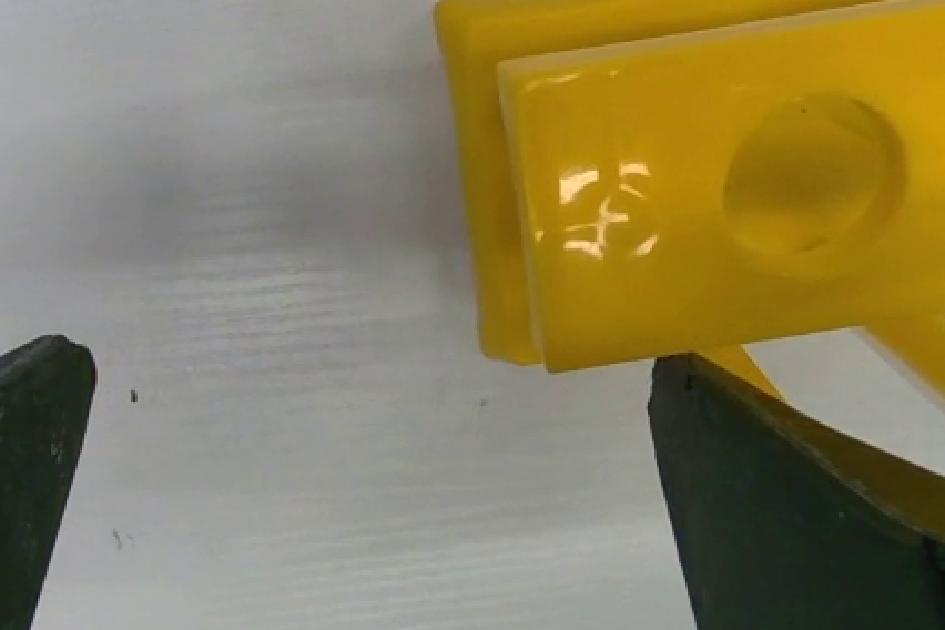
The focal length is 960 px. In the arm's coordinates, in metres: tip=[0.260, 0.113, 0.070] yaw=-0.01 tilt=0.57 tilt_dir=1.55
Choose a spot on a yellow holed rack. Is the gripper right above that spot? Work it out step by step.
Yellow holed rack: pixel (870, 134)
Spot straight below the gripper: (376, 241)
Error right in the image: about 0.061 m
Error up in the image: about 0.041 m
Image right, in the arm's axes = (cos(yaw), sin(yaw)) = (cos(-0.01), sin(-0.01)) = (1.000, -0.010)
Image up, in the arm's axes = (-sin(yaw), cos(yaw)) = (0.010, 1.000)
Move = error right * image right + error up * image up = 0.061 * (1.000, -0.010) + 0.041 * (0.010, 1.000) = (0.061, 0.040) m
Target = tip + move = (0.260, 0.113) + (0.061, 0.040) = (0.321, 0.153) m
Length of the move = sqrt(0.061^2 + 0.040^2) = 0.073 m
Lined up (within 0.02 m)? 0.073 >= 0.02, so no
